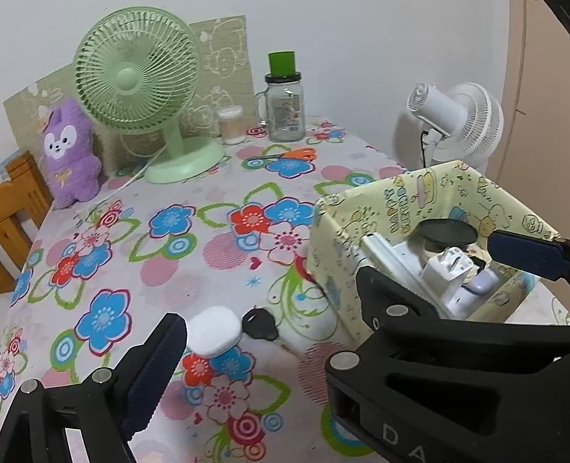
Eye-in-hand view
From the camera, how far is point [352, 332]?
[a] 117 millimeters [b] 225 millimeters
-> [b]
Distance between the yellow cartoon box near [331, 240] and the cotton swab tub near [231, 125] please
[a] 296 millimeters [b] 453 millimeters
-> [b]
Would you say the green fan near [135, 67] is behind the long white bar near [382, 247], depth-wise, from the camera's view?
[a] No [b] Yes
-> [b]
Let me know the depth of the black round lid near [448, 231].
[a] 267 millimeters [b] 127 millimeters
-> [a]
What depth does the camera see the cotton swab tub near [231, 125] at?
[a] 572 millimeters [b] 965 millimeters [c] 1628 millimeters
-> [a]
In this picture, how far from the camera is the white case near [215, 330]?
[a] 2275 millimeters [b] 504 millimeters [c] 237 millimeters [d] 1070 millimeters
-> [c]
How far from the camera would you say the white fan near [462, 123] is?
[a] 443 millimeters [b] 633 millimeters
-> [b]
